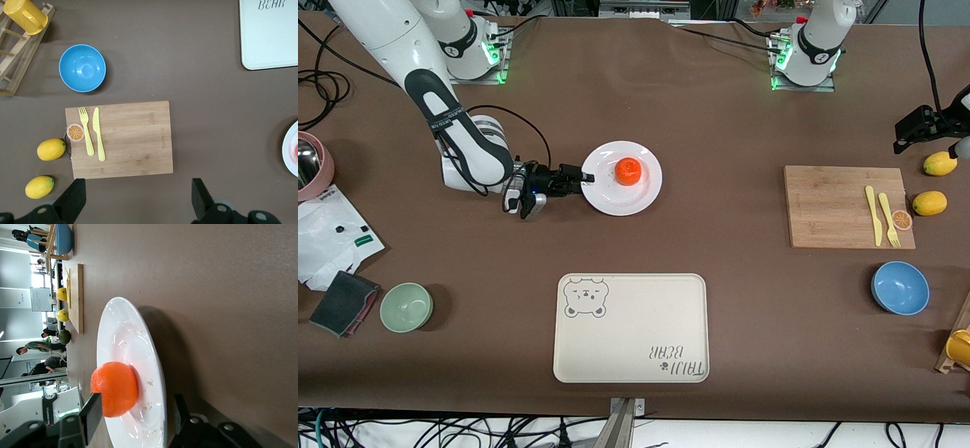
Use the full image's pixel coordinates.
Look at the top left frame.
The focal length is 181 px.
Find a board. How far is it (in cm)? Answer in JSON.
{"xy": [134, 140], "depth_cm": 57.8}
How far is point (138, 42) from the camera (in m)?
0.557
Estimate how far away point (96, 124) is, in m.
0.568
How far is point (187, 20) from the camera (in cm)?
55.1
